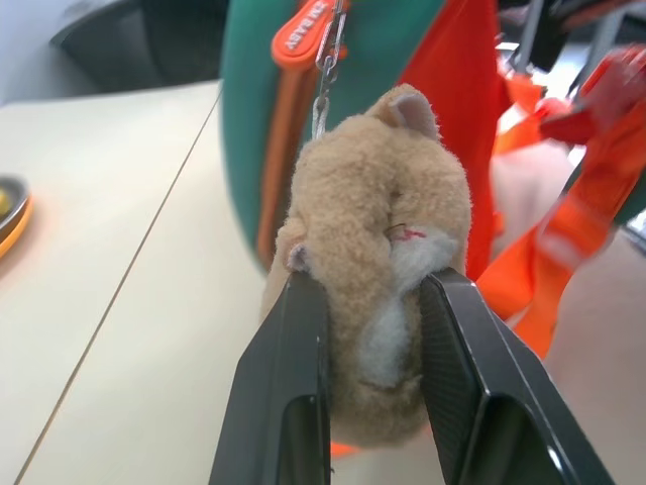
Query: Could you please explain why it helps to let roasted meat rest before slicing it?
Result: Resting lets the juices settle back into the meat, so less is lost when it is cut.
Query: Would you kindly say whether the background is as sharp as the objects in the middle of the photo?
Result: No, the background is noticeably blurrier than the objects in the middle.
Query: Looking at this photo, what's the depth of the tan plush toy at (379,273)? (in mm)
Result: 78 mm.
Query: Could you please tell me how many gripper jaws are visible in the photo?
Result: Two gripper jaws.
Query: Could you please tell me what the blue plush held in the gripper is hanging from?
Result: The plush is actually tan, and it hangs from a metal chain.
